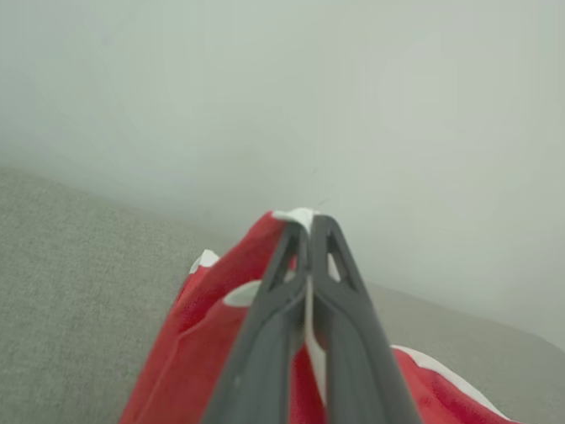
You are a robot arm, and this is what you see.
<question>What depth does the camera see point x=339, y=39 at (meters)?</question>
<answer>0.423</answer>
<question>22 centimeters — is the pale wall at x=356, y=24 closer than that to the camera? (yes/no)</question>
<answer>no</answer>
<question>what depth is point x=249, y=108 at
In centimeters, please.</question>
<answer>44.4</answer>
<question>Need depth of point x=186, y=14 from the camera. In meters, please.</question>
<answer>0.384</answer>
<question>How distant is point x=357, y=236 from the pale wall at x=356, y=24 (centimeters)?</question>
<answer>27.7</answer>
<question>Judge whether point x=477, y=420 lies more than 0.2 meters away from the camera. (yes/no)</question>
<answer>yes</answer>
